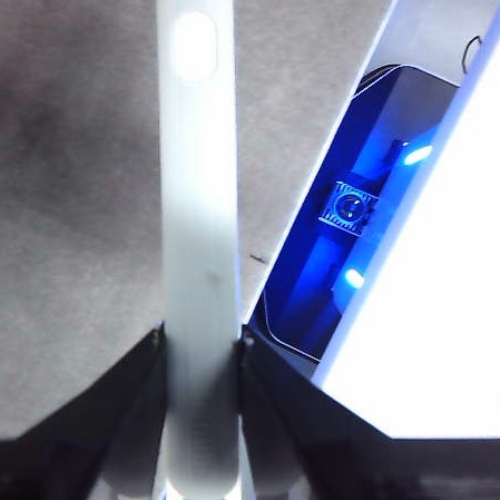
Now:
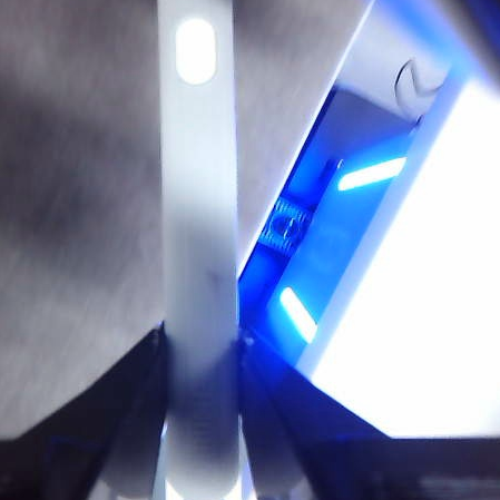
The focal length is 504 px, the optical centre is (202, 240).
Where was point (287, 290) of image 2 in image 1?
[352, 271]
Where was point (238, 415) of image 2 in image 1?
moved
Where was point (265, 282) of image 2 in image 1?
[332, 263]
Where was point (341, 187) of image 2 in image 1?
[407, 164]
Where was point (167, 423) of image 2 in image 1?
moved
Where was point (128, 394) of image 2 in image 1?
on the gripper
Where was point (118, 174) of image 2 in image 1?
hidden
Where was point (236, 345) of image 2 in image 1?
on the gripper
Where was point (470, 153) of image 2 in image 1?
out of view
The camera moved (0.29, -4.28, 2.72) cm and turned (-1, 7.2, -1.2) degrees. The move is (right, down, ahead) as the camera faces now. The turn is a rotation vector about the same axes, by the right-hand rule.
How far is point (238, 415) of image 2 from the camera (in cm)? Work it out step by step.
In image 1: it moved, so can't triangulate
Depth by eye ≈ 11.8 cm
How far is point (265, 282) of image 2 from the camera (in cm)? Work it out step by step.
In image 1: (332, 263)
Lens distortion: small
Without the rotation = (332, 263) rotated by (1, -7.2, 1.2) degrees = (266, 256)
Shift in y = 256 − 282 = -26 px
Pixels from centre = 256 − 240 = 16 px
Depth = (focal length × move down − pixels from centre × move ahead) ÷ shift = (504 × (-4.28) − 16 × 2.72) ÷ (-26) = (-2157.12 − 43.52) ÷ (-26) = -2200.64 ÷ (-26) = 84.6 cm
